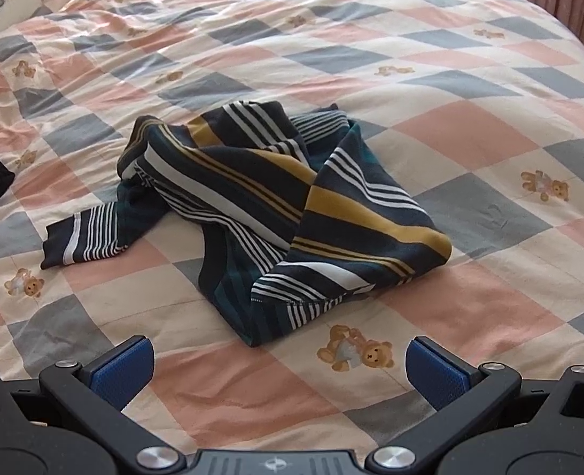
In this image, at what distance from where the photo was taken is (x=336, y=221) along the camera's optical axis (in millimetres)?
448

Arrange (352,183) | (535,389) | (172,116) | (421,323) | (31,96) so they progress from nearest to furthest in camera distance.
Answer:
(535,389)
(421,323)
(352,183)
(172,116)
(31,96)

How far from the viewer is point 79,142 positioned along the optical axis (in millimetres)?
699

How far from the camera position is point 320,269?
402mm

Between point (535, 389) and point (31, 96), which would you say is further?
point (31, 96)

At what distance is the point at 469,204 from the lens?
0.501m

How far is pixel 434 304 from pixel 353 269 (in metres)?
0.105

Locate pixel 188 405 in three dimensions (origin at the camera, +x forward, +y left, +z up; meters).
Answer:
(0.386, 0.108, -0.177)

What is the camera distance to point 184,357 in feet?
1.356

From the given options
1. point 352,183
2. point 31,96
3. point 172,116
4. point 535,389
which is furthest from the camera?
point 31,96

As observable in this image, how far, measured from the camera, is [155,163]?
1.637ft

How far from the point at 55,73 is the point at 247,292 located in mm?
902

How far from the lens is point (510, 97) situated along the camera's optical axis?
58.6 centimetres

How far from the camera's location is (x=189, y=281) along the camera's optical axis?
0.467 m

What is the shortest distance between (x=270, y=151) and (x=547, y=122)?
1.515ft

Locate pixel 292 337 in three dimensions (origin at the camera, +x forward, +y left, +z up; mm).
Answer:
(409, -1, -104)

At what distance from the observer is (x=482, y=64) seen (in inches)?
27.39

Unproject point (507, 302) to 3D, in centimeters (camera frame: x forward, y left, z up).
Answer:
(41.2, -25.1, -7.3)

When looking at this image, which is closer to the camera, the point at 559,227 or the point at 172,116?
the point at 559,227

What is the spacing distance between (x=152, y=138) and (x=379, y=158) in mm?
320

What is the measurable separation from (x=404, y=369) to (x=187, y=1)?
49.20 inches

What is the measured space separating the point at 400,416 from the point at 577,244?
338mm

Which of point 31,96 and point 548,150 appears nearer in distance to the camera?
point 548,150
